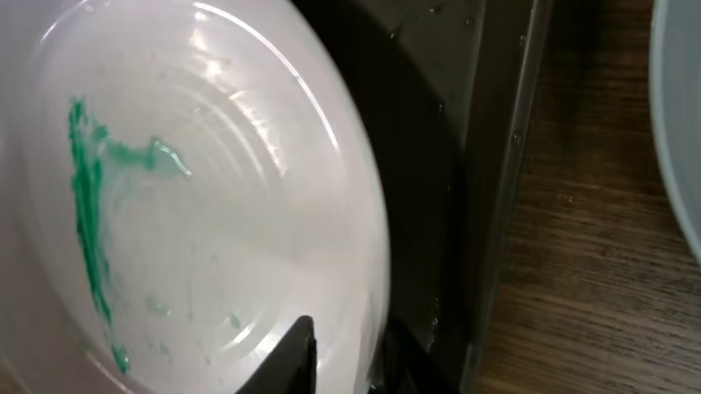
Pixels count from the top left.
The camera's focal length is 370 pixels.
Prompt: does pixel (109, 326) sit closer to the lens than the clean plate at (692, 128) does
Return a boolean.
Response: False

